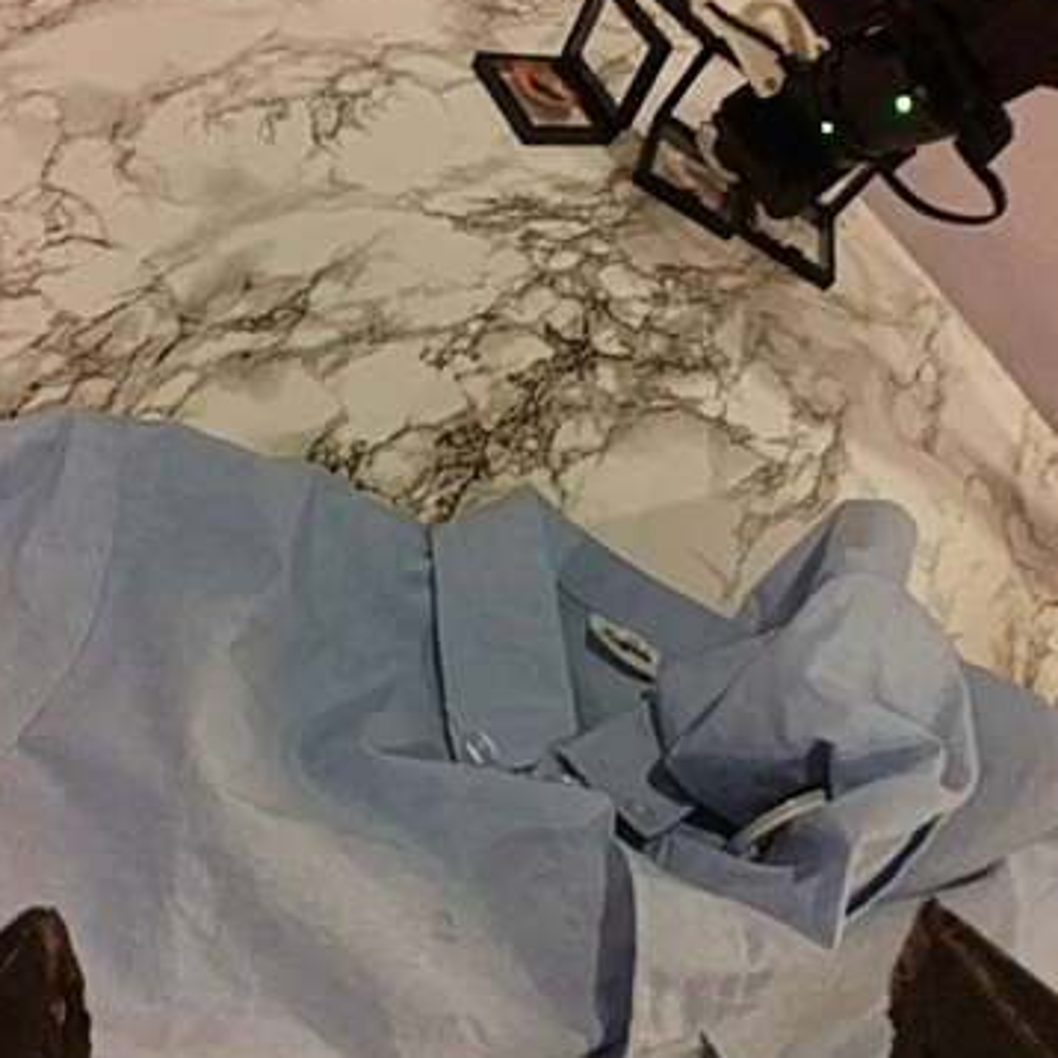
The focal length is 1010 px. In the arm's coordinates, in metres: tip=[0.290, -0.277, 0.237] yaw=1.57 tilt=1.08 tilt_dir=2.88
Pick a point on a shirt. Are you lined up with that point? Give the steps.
Shirt: pixel (376, 799)
Spot straight below the gripper: (188, 1013)
Gap right in the image ≈ 0.052 m
Gap up in the image ≈ 0.069 m
Image right, in the arm's axes = (cos(yaw), sin(yaw)) = (cos(1.57), sin(1.57)) = (0.001, 1.000)
Image up, in the arm's axes = (-sin(yaw), cos(yaw)) = (-1.000, 0.001)
Move = gap right × image right + gap up × image up = 0.052 × (0.001, 1.000) + 0.069 × (-1.000, 0.001) = (-0.069, 0.052) m
New position = tip + move = (0.290, -0.277) + (-0.069, 0.052) = (0.221, -0.225) m
Length of the move = √((-0.069)² + 0.052²) = 0.086 m
Lined up (within 0.02 m)? 0.086 ≥ 0.02, so no
